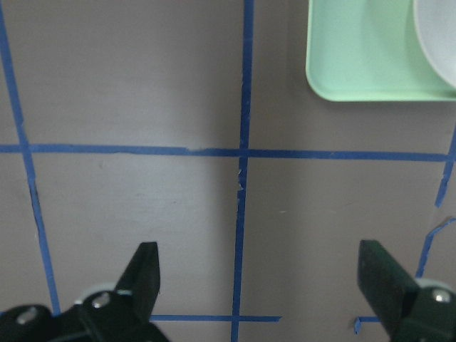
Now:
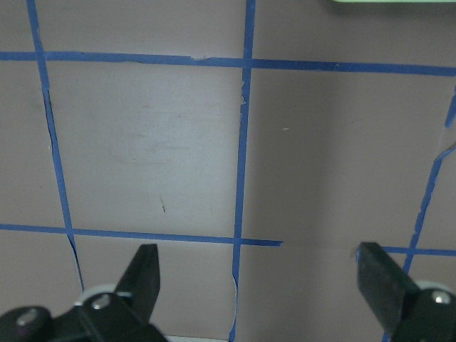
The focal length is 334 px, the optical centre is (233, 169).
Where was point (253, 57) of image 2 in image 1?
[249, 147]
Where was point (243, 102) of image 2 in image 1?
[240, 188]
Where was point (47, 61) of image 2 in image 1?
[33, 153]
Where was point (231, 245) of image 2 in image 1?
[229, 322]
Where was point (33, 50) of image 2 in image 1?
[17, 143]
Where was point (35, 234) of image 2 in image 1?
hidden
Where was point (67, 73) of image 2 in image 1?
[55, 164]
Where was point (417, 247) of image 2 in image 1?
hidden
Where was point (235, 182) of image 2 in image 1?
[232, 263]
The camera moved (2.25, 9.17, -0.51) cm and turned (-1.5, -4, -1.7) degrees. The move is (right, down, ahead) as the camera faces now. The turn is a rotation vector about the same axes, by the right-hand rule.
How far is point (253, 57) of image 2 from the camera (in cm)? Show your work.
Same point in image 1: (249, 147)
Lens distortion: small
Without the rotation = (249, 147) rotated by (1.5, 4, 1.7) degrees = (273, 139)
Disparity in y = 139 - 57 = 82 px
Pixels from centre = 139 - 169 = -30 px
Depth = (focal length * move down - pixels from centre * move ahead) / disparity = (334 * 9.17 - (-30) * (-0.51)) / 82 = (3062.78 - 15.3) / 82 = 3047.48 / 82 = 37.2 cm
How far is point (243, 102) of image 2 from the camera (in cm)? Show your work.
Same point in image 1: (240, 188)
Lens distortion: small
Without the rotation = (240, 188) rotated by (1.5, 4, 1.7) degrees = (263, 180)
Disparity in y = 180 - 102 = 78 px
Pixels from centre = 180 - 169 = 11 px
Depth = (focal length * move down - pixels from centre * move ahead) / disparity = (334 * 9.17 - 11 * (-0.51)) / 78 = (3062.78 - (-5.61)) / 78 = 3068.39 / 78 = 39.3 cm
